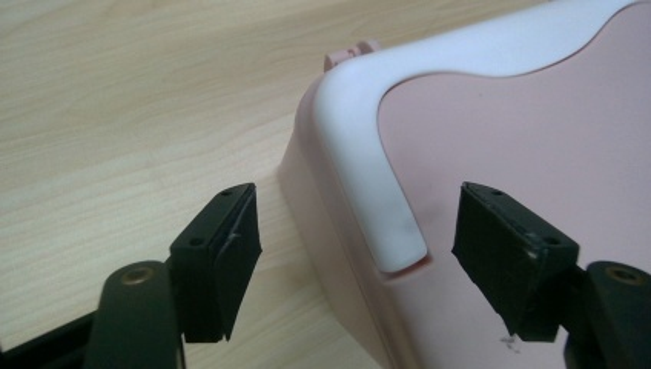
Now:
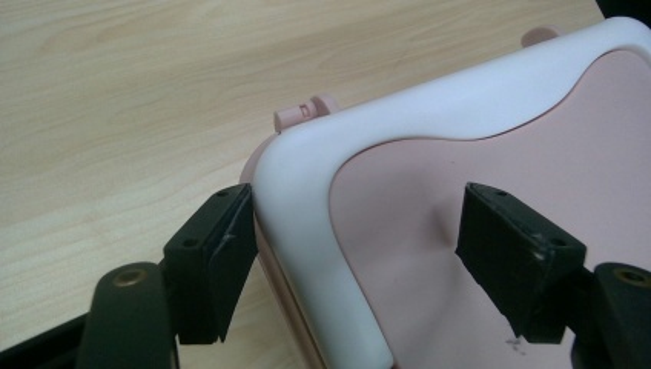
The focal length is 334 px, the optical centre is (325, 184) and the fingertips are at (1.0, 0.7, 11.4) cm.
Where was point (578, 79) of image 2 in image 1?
[601, 26]
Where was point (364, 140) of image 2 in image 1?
[406, 72]
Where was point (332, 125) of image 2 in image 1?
[378, 60]
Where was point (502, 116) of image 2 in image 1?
[527, 58]
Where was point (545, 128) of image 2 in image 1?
[568, 71]
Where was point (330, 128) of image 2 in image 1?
[377, 62]
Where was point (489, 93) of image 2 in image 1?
[515, 39]
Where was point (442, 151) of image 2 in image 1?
[472, 87]
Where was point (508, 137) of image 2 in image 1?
[533, 78]
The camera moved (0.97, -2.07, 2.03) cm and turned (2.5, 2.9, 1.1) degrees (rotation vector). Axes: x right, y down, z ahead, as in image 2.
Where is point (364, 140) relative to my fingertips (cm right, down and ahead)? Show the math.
Match in image 1: (406, 72)
Lens distortion: small
With the camera's turn undone = (406, 72) rotated by (-2.5, -2.9, -1.1) degrees = (385, 88)
Disparity in y = 88 - 140 = -52 px
Pixels from centre = 88 - 184 = -96 px
Depth = (focal length * move down - pixels from centre * move ahead) / disparity = (334 * (-2.07) - (-96) * 2.03) / (-52) = (-691.38 - (-194.88)) / (-52) = -496.5 / (-52) = 9.5 cm
Right of the camera = (x - centre x) * depth / focal length = (364 - 325) * 9.5 / 334 = 1.1 cm
Down from the camera = (y - centre y) * depth / focal length = (140 - 184) * 9.5 / 334 = -1.3 cm
From the fingertips = (right, down, depth) - fingertips = (1.1, -1.3, 9.5) - (1.0, 0.7, 11.4) = (0.1, -2.0, -1.9) cm
Between the fingers? no
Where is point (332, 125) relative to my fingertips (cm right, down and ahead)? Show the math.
Match in image 1: (378, 60)
Lens distortion: small
With the camera's turn undone = (378, 60) rotated by (-2.5, -2.9, -1.1) degrees = (358, 76)
Disparity in y = 76 - 125 = -49 px
Pixels from centre = 76 - 184 = -108 px
Depth = (focal length * move down - pixels from centre * move ahead) / disparity = (334 * (-2.07) - (-108) * 2.03) / (-49) = (-691.38 - (-219.24)) / (-49) = -472.14 / (-49) = 9.6 cm
Right of the camera = (x - centre x) * depth / focal length = (332 - 325) * 9.6 / 334 = 0.2 cm
Down from the camera = (y - centre y) * depth / focal length = (125 - 184) * 9.6 / 334 = -1.7 cm
From the fingertips = (right, down, depth) - fingertips = (0.2, -1.7, 9.6) - (1.0, 0.7, 11.4) = (-0.8, -2.4, -1.8) cm
Between the fingers? no
